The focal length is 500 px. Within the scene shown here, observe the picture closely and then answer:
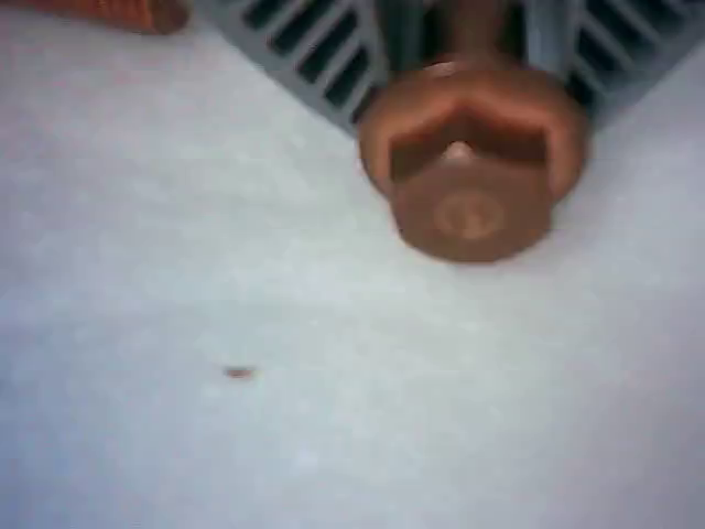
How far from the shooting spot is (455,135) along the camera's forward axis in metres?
0.067

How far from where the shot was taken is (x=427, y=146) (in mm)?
69

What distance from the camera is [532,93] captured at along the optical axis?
0.218 ft

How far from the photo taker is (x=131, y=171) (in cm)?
9.5

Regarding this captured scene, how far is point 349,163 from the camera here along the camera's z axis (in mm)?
100

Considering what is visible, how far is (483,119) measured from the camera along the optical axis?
6.7 centimetres

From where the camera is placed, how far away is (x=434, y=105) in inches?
2.65

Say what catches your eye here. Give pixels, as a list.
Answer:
- bolt (474, 177)

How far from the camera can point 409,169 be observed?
69mm
